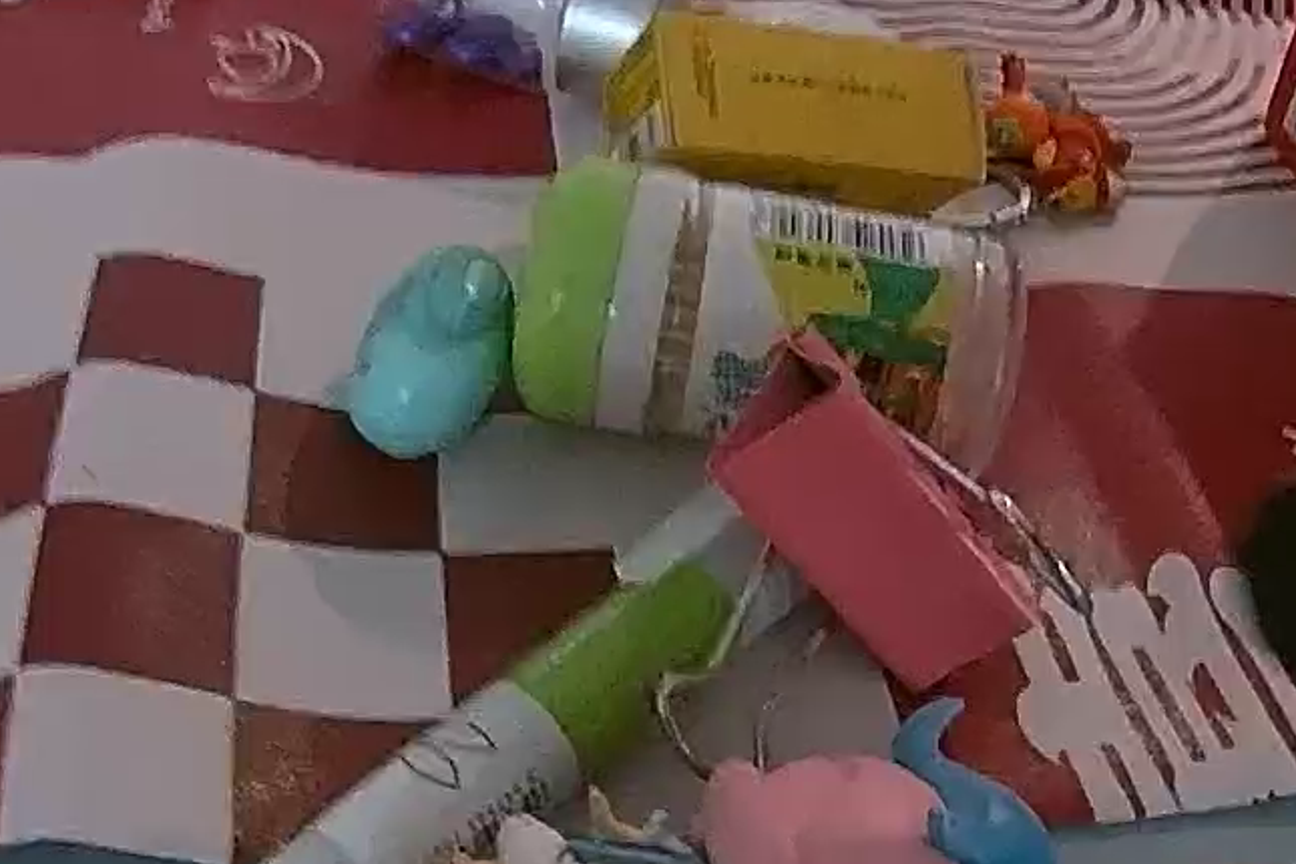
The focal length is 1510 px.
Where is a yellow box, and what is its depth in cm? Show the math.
Location: (854, 121)
Endpoints: (611, 79), (984, 141)
Size in pixels = sqrt((984 - 611)**2 + (141 - 79)**2) = 378 px
Real size ~ 7.7 cm
Depth = focal length * real size / size in pixels = 1510 * 7.7 / 378 = 30.8 cm
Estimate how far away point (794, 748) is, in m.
0.221
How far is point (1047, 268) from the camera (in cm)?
32.2
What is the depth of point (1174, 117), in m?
0.384
